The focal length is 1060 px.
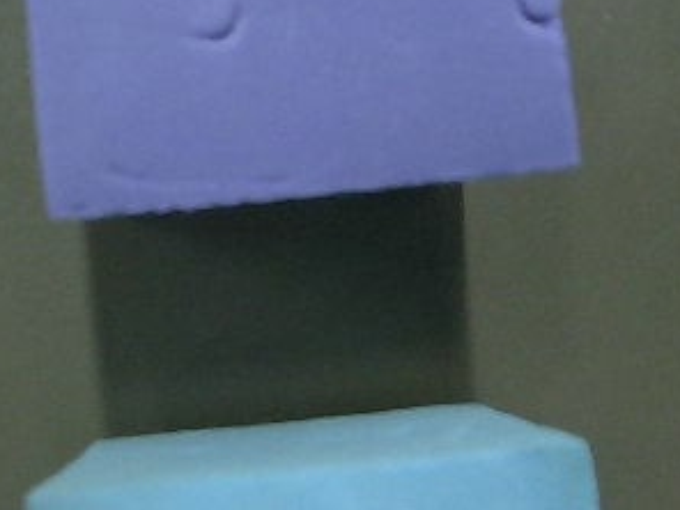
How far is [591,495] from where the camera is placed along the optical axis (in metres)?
0.13

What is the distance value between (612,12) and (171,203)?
0.326 feet

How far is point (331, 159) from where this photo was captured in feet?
0.40

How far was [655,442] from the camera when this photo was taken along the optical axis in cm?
19.0

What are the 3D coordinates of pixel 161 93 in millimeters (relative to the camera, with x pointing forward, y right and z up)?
(118, -20, 18)

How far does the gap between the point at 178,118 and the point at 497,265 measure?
0.08 m

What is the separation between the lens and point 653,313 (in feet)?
0.62

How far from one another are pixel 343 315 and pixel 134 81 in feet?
0.25

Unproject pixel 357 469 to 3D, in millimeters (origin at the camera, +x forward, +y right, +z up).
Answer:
(125, 2, -25)

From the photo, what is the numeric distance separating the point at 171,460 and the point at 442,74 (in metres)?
0.06

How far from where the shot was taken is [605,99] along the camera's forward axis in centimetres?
18.5

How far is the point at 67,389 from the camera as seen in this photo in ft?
0.58

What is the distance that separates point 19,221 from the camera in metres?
0.17

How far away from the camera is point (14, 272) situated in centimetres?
17.5

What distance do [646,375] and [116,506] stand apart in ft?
0.34

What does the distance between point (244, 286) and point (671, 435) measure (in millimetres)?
77

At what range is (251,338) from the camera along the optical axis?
0.593 ft

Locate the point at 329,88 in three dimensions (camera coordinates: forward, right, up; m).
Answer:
(0.120, -0.001, 0.019)
